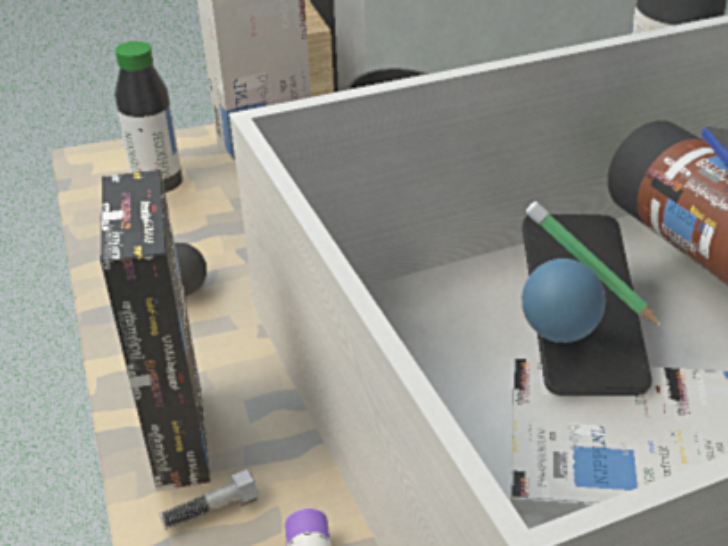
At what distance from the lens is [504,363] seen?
72.1 centimetres

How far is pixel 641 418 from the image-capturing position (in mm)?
652

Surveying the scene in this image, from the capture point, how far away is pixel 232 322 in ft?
2.535

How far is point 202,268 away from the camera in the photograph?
2.572 ft

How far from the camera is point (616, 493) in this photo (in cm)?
60.1

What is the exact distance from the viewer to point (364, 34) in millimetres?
2015

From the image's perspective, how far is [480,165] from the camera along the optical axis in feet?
2.542

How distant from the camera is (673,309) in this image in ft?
2.508

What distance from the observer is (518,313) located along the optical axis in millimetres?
766
